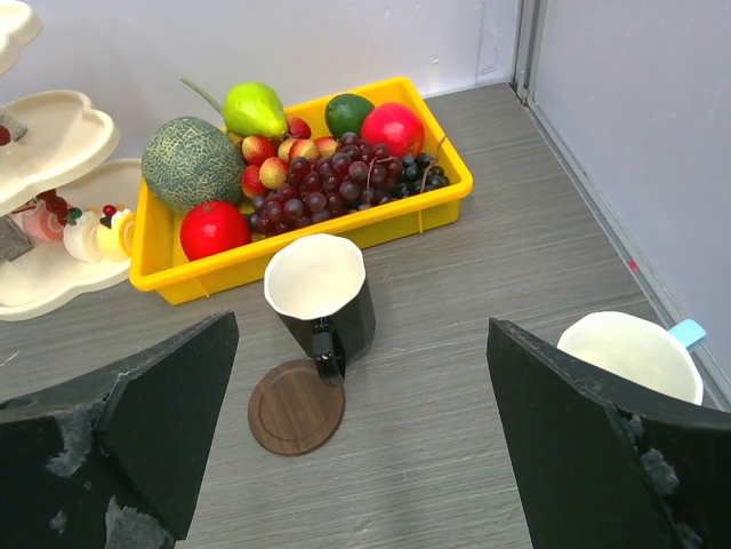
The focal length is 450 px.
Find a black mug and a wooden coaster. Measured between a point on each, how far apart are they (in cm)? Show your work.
Black mug: pixel (315, 280), depth ≈ 37.6 cm
Wooden coaster: pixel (295, 412), depth ≈ 39.9 cm
Difference in the image plane ≈ 12.0 cm
Depth difference = 39.9 - 37.6 = 2.3 cm
Straight-line distance = sqrt(difference in the image plane^2 + depth difference^2) = sqrt(12.0^2 + 2.3^2) = 12.2 cm
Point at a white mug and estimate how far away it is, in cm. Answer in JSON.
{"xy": [645, 353], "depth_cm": 29.2}
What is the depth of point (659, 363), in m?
0.286
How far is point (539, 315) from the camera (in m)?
0.429
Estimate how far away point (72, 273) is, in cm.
55.5
